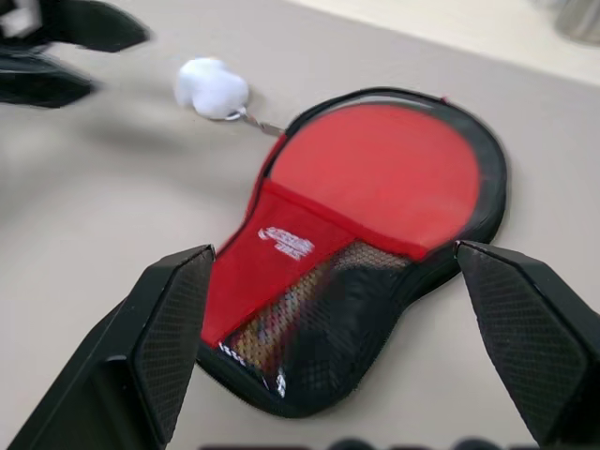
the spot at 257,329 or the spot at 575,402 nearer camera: spot at 575,402
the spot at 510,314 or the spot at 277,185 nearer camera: spot at 510,314
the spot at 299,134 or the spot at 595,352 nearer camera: spot at 595,352
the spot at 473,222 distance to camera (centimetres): 25.5
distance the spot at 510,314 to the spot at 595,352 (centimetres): 2.1
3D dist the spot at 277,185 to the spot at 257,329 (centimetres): 10.9
